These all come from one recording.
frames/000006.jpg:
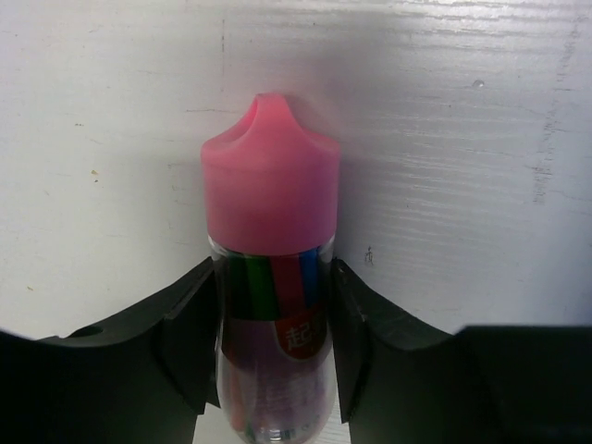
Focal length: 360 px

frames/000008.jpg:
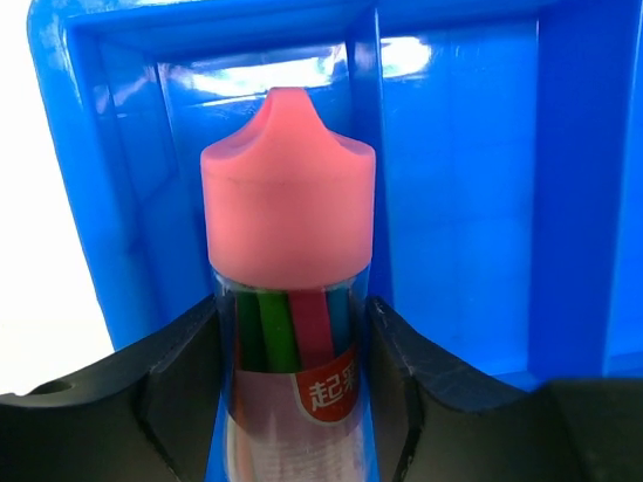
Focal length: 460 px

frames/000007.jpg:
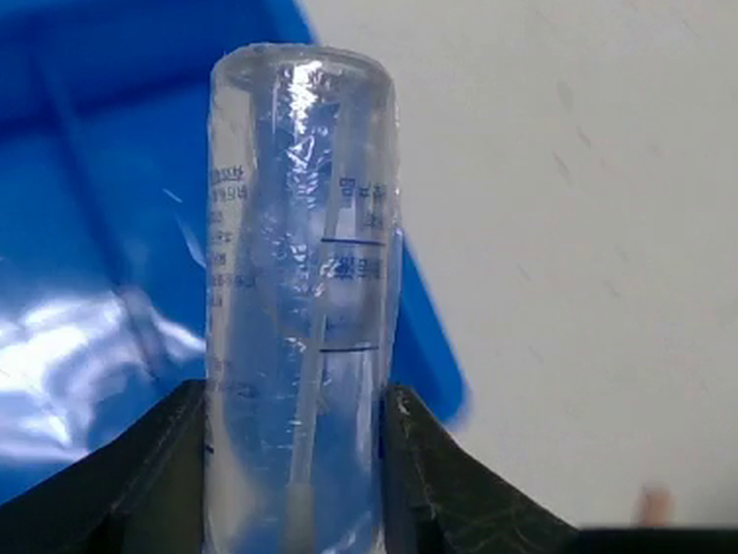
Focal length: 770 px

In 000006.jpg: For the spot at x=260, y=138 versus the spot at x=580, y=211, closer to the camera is the spot at x=260, y=138.
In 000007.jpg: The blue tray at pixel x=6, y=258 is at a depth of 0.31 m.
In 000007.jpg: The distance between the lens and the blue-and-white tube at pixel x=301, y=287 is 0.12 m.
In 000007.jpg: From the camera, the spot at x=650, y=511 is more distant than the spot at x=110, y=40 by 0.08 m.
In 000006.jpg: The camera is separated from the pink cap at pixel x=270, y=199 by 0.10 m.
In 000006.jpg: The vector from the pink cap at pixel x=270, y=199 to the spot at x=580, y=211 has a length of 0.11 m.
